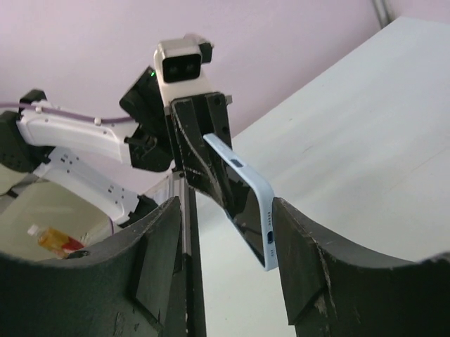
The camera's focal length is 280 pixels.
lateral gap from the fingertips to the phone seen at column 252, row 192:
2 cm right.
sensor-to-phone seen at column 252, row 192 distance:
19 cm.
